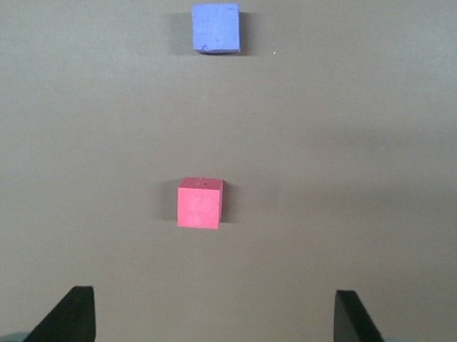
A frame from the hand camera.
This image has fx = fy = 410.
[request] I'd like the distance from the camera to the pinkish-red cube @ <199, 205>. Answer in centimetres. Return JSON.
[reply] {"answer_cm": 58.1}
[request] how wide the pinkish-red cube @ <199, 205> is? Answer in centimetres. Return JSON.
[reply] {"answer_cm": 6.2}
